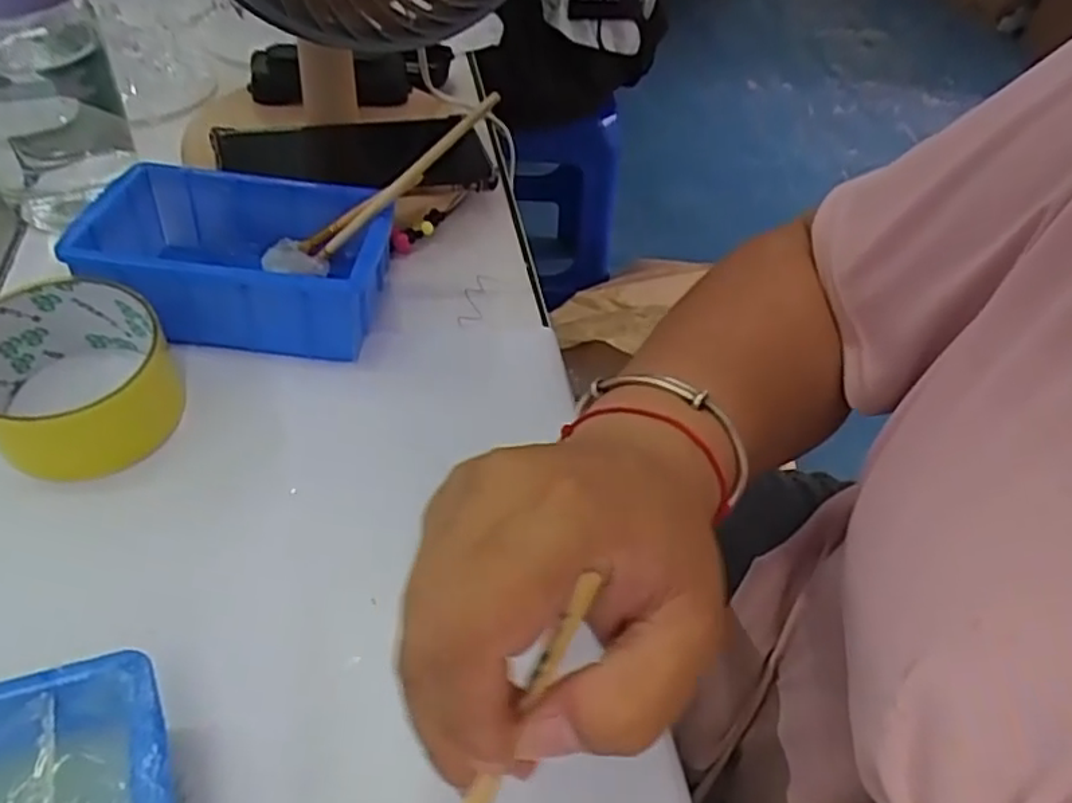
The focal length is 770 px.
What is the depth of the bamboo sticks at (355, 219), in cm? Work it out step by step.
Opposite edges: (262, 266), (499, 100)
True size ≈ 15.0 cm
Apparent size = √((499 − 262)² + (266 − 100)²) = 289 px
Depth = focal length × true size ÷ apparent size = 770 × 15.0 ÷ 289 = 40.0 cm
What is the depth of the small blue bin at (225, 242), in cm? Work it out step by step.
Opposite edges: (57, 242), (384, 282)
True size ≈ 17.4 cm
Apparent size = √((384 − 57)² + (282 − 242)²) = 329 px
Depth = focal length × true size ÷ apparent size = 770 × 17.4 ÷ 329 = 40.7 cm
